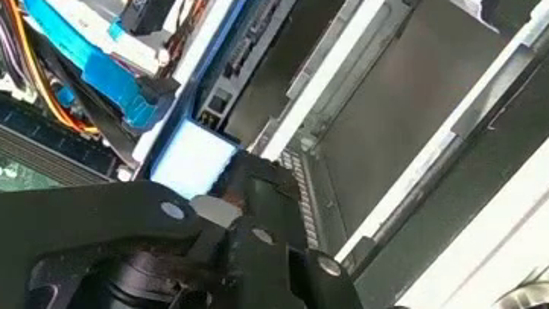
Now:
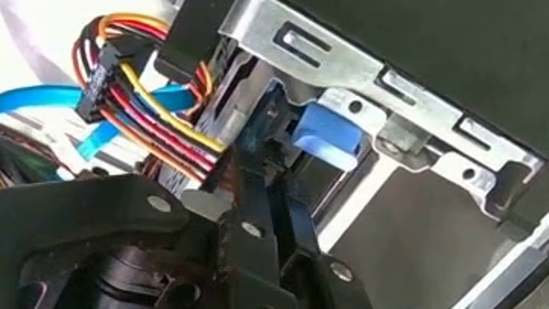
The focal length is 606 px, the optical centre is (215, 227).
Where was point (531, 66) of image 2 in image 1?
out of view
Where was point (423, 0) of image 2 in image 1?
out of view
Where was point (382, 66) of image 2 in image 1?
out of view
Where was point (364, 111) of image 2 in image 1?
out of view
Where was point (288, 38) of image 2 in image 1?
out of view
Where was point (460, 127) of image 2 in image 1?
out of view
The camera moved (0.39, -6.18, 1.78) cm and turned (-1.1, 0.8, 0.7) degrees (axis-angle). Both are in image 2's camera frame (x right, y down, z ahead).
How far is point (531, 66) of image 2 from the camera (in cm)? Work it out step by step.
In image 1: out of view, so can't triangulate
Depth ~ 12.3 cm
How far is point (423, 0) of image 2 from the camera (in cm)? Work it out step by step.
In image 1: out of view, so can't triangulate
Depth ~ 11.6 cm
